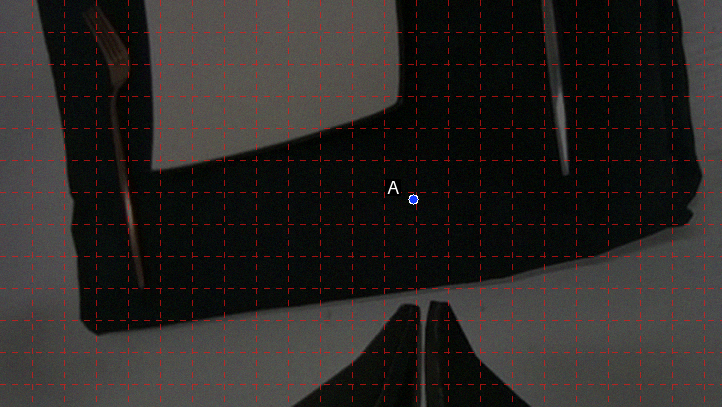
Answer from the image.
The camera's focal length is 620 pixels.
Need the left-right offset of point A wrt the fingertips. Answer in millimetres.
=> left 12
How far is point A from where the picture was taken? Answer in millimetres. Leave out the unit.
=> 335
